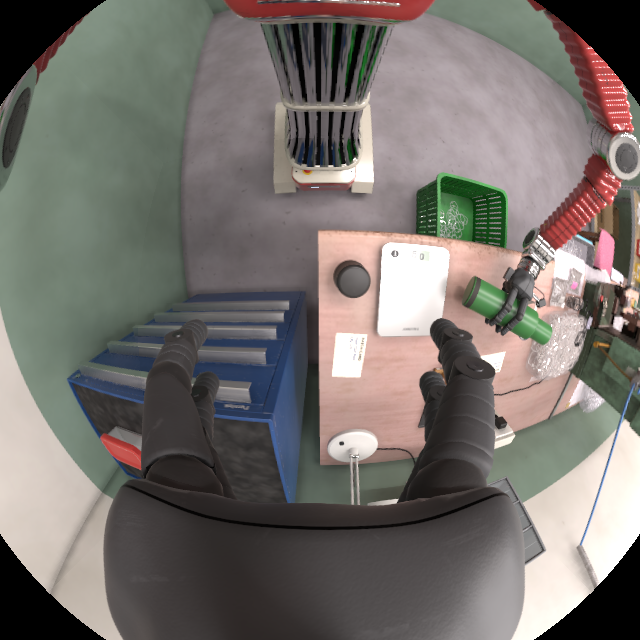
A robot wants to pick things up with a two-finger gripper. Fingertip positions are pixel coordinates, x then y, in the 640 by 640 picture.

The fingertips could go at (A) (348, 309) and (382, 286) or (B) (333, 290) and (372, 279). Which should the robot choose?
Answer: B

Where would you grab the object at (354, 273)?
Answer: [[333, 290], [368, 265]]

